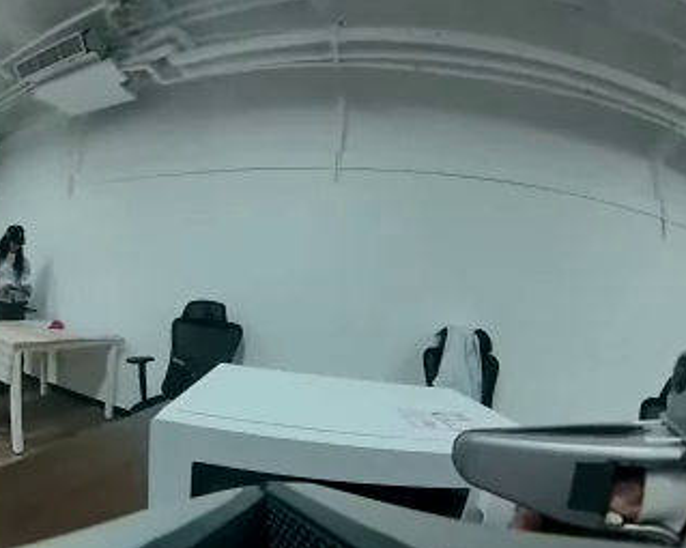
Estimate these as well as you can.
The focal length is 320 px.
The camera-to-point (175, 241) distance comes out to 2.4 m.
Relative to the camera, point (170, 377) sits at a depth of 1.8 m.
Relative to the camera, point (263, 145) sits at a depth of 2.4 m.
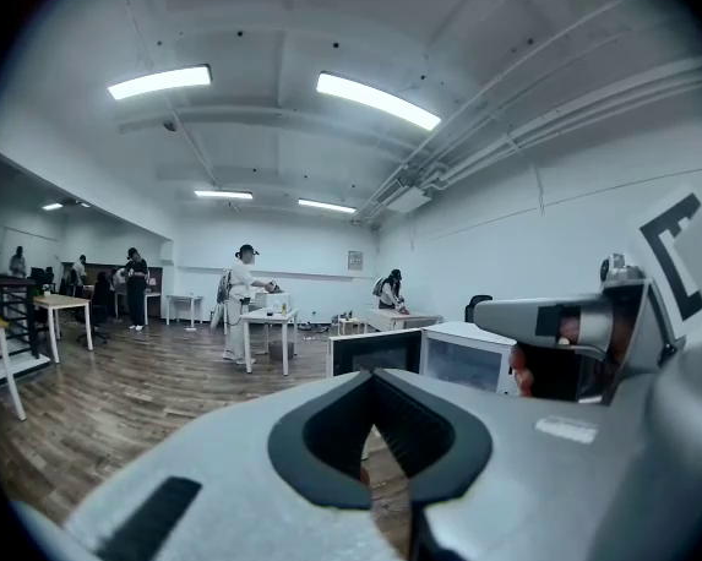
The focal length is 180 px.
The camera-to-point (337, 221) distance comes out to 5.2 m.
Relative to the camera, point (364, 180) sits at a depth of 3.6 m.
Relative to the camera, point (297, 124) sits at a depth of 2.2 m.
